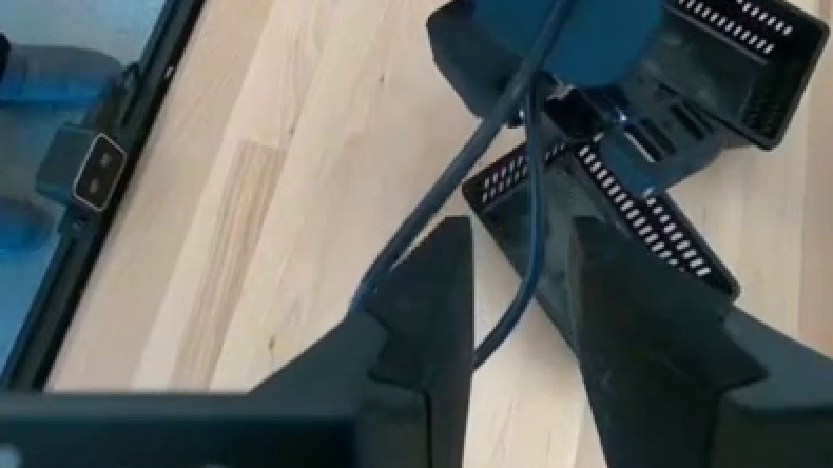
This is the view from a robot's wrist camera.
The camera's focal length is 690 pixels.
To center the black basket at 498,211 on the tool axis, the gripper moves 24 millimeters right and 143 millimeters down.
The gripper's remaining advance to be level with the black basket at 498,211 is 300 millimeters.
